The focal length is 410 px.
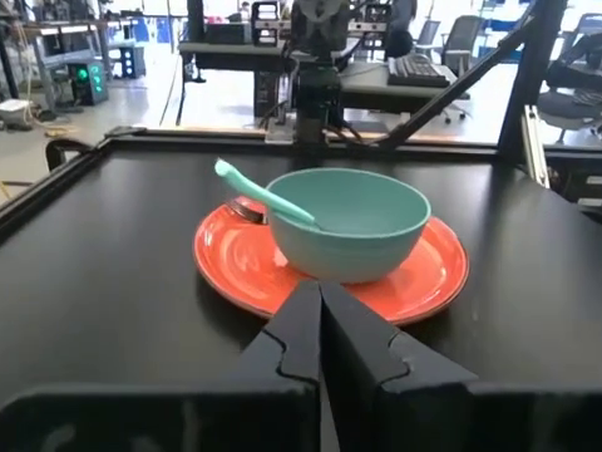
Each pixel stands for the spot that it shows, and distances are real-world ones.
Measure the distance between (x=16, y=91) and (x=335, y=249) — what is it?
168.49 inches

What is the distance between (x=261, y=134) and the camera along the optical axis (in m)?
0.778

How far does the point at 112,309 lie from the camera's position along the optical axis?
34.0 centimetres

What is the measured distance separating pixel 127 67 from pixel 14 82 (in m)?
1.559

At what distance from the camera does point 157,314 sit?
33.6 cm

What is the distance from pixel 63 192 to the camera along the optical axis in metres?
0.538

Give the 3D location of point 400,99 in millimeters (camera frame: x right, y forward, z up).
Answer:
(246, 1018, 312)

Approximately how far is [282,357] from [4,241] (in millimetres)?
479

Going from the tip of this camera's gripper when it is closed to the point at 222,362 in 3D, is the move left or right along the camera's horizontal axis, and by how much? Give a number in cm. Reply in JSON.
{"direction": "left", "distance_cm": 6.3}

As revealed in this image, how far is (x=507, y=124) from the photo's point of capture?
2.332ft

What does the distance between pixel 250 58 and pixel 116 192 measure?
65.8 cm

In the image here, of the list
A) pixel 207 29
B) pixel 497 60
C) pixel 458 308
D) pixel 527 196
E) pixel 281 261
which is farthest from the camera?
pixel 207 29

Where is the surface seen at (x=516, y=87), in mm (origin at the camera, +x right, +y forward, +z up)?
(356, 687, 230)

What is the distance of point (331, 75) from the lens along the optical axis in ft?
2.217

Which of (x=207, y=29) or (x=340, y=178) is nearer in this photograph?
(x=340, y=178)

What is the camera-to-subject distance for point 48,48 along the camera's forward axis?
3.719 metres

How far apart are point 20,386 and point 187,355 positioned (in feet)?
0.368

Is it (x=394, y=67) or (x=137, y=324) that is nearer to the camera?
(x=137, y=324)

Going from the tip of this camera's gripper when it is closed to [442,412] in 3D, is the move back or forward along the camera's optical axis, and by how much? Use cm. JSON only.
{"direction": "back", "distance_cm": 6.8}

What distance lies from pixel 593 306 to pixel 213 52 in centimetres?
101.6

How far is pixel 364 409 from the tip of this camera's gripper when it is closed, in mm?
45

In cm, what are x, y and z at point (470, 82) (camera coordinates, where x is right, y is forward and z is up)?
(28.1, 68.5, 23.8)

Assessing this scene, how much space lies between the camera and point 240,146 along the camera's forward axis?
72.6 centimetres

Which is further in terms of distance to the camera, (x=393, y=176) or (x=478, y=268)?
(x=393, y=176)

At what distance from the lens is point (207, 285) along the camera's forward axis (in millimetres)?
375

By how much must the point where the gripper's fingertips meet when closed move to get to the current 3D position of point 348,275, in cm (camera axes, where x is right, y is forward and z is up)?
(3.4, 23.0, -2.1)

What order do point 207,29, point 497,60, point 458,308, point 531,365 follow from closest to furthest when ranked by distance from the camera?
1. point 531,365
2. point 458,308
3. point 497,60
4. point 207,29
